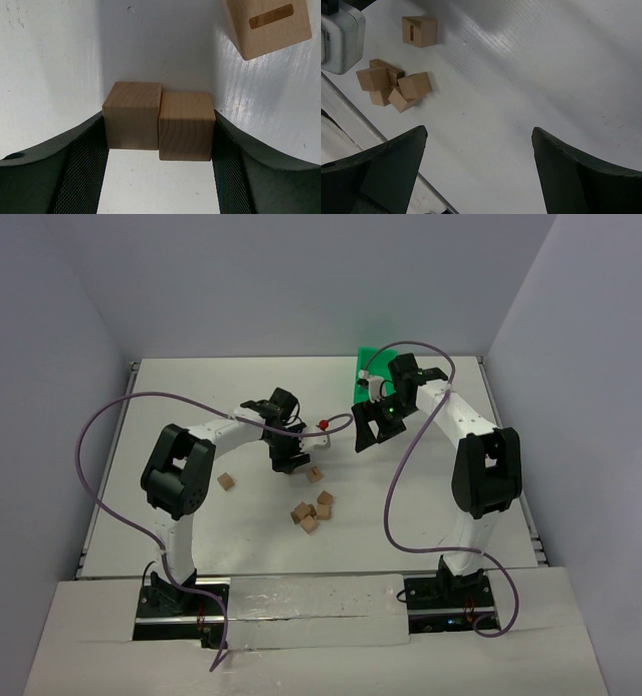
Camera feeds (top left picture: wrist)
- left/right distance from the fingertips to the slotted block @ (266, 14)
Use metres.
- 0.045 metres right
